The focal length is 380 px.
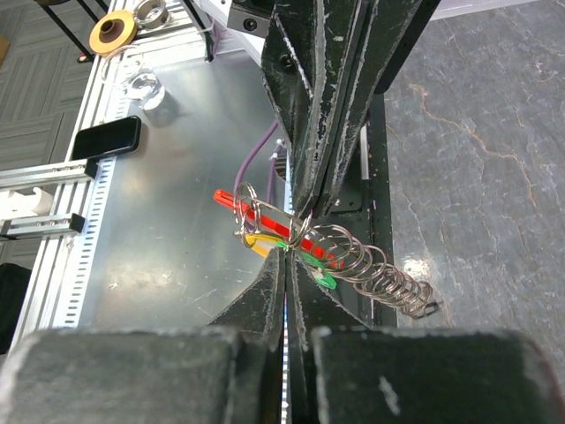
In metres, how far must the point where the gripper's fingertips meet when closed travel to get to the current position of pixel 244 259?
0.43

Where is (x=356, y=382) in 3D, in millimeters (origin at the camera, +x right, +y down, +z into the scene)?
(6, 14, 31)

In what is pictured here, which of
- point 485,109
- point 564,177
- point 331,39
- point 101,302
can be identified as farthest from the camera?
point 101,302

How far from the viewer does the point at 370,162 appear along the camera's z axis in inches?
22.71

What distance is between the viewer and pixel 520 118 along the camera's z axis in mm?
530

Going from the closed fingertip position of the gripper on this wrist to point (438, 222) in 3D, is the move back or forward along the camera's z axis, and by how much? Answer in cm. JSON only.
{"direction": "forward", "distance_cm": 36.2}

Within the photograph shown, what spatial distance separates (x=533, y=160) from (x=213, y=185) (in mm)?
475

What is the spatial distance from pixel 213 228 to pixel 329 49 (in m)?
0.51

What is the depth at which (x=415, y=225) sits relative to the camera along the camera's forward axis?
1.699 feet

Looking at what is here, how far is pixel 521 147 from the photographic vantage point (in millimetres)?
515

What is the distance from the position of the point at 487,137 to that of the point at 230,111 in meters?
0.42

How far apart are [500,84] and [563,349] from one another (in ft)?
1.23

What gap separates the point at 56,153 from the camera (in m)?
1.99

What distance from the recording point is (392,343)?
0.109 ft

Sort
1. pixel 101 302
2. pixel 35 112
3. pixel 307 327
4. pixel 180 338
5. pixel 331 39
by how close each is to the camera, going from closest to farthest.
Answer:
pixel 180 338 < pixel 307 327 < pixel 331 39 < pixel 101 302 < pixel 35 112

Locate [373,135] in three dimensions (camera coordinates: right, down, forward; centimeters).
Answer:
(14.3, -11.9, 59.0)

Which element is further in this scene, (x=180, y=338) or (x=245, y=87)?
(x=245, y=87)

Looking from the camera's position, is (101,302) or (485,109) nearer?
(485,109)

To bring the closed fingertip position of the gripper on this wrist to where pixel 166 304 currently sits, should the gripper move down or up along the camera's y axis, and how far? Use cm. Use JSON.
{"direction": "down", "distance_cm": 12.2}

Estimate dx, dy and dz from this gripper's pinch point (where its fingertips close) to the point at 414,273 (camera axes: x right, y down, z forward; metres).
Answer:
(0.172, 0.063, 0.346)

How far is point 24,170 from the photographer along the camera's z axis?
0.76m

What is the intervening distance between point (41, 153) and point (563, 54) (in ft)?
7.39

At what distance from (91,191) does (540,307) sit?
73.1 cm

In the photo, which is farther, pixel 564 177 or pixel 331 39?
pixel 564 177

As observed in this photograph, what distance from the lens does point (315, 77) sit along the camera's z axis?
4.67 inches

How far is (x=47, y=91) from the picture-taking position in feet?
7.29

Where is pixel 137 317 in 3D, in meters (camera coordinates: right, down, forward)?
(-0.222, 0.162, 0.586)
